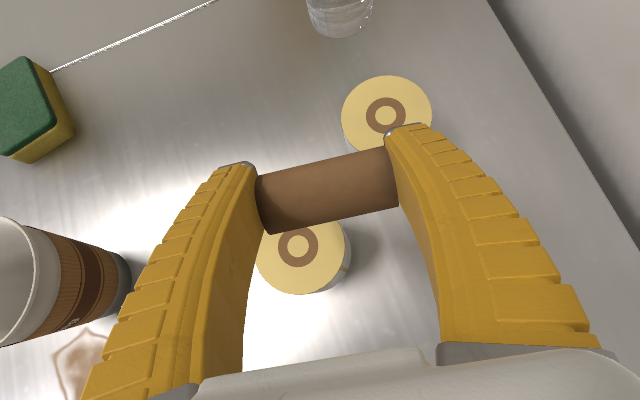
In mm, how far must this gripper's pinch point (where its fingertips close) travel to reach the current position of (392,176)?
33

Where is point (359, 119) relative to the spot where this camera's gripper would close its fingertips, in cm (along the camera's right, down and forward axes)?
(2.8, -4.8, 9.8)

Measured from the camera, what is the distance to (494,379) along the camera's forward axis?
0.044 metres

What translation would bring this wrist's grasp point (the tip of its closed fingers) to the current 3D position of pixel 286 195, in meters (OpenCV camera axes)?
(-0.016, 0.010, -0.012)

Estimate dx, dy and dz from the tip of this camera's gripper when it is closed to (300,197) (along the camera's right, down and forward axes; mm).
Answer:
(-10, 10, -13)

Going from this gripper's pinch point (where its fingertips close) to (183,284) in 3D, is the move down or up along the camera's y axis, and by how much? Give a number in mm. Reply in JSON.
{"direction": "down", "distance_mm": 34}

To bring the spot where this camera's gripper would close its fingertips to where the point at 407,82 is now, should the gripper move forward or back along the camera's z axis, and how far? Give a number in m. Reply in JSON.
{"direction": "forward", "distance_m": 0.099}

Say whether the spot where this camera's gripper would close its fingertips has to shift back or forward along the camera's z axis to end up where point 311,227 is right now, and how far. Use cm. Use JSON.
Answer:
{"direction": "forward", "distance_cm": 8.5}

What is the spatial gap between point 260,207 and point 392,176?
0.058m

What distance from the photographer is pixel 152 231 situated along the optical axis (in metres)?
0.339

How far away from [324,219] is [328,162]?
2.6cm

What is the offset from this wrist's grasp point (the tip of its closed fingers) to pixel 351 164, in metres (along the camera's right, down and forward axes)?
(0.012, -0.004, -0.012)

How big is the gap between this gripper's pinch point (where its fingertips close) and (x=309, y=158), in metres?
0.166

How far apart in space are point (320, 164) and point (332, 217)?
0.024 metres

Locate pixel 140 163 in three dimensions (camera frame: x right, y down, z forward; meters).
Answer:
(-0.179, -0.036, 0.358)

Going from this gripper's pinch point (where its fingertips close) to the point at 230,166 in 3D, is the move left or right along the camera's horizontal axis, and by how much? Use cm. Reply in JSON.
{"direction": "left", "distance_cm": 4.2}

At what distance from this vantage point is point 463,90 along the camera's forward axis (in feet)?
1.062

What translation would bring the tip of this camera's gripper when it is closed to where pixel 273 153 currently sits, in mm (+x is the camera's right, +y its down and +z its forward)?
(-45, -32, 170)

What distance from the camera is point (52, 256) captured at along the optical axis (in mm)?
243

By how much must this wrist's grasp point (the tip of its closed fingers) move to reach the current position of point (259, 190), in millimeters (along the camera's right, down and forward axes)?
(-28, 7, -9)
